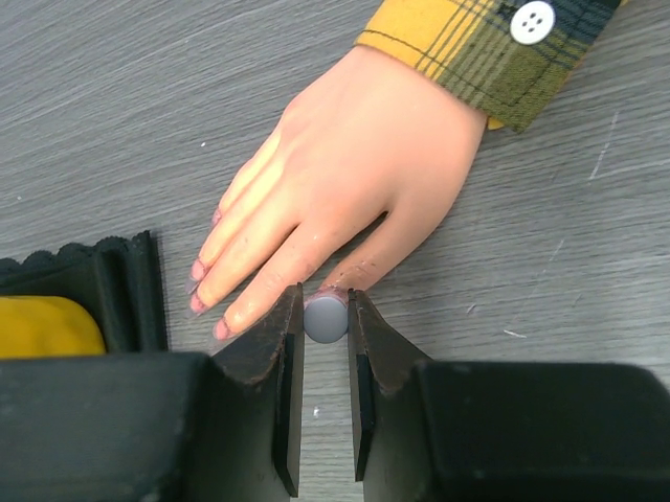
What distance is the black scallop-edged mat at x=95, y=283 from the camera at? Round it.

22 centimetres

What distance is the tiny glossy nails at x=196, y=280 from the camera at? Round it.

21 centimetres

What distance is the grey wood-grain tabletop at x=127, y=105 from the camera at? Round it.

25 centimetres

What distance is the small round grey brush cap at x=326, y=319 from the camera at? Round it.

13 centimetres

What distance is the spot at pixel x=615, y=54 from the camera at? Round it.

16 centimetres

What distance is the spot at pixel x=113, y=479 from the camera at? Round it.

3 centimetres

